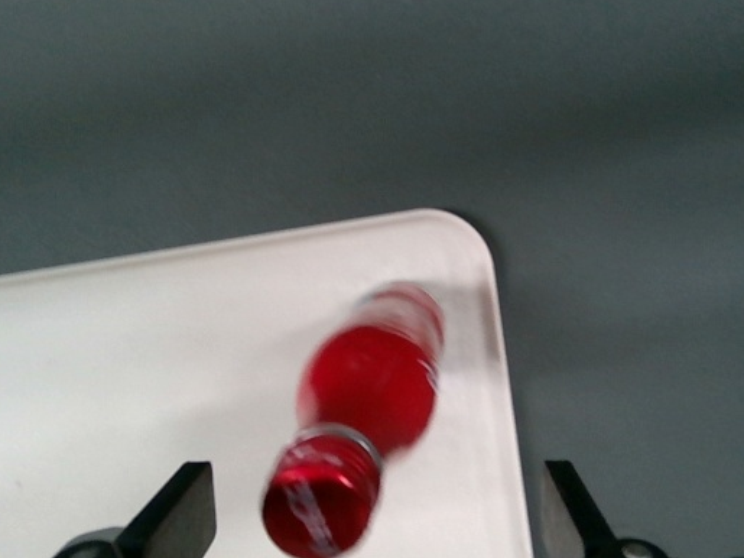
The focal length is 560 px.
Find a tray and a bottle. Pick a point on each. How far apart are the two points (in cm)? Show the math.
Tray: pixel (90, 378), depth ≈ 32.7 cm
Bottle: pixel (366, 392), depth ≈ 18.4 cm
Offset in the image plane ≈ 17.5 cm
Depth offset = 32.7 − 18.4 = 14.3 cm
Distance = √(offset in the image plane² + depth offset²) = √(17.5² + 14.3²) = 22.6 cm
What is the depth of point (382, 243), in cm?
30.2
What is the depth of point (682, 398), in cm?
30.6
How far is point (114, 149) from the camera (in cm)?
30.5
